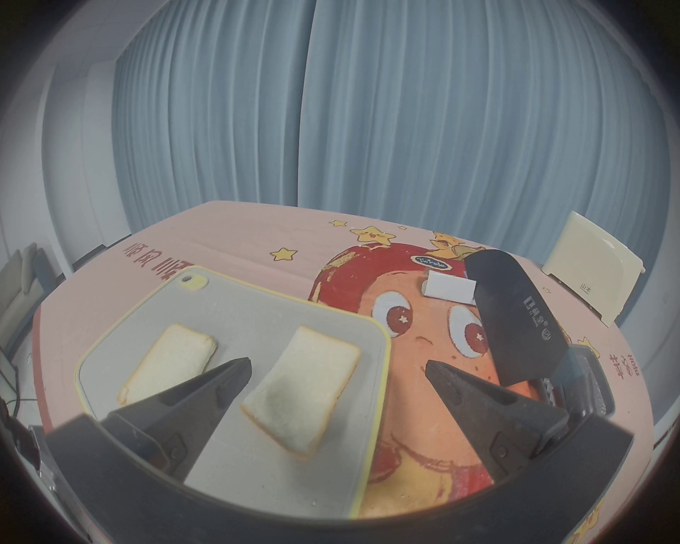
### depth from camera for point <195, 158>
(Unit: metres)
0.951

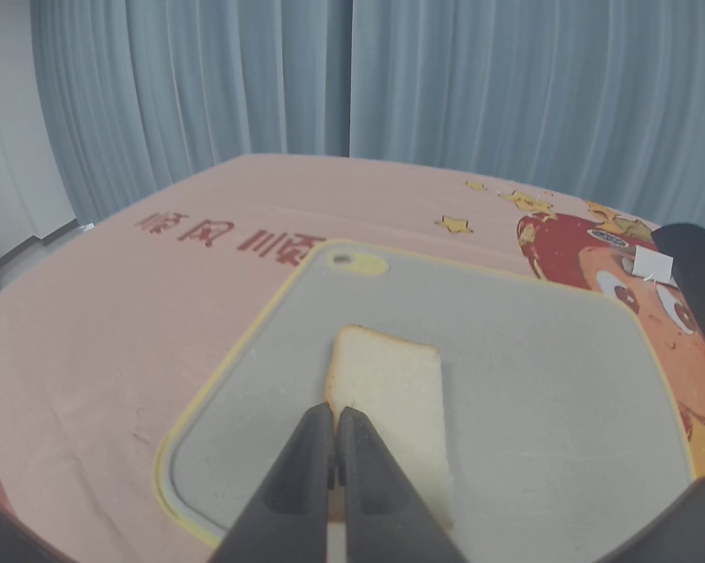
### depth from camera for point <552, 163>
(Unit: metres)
0.723

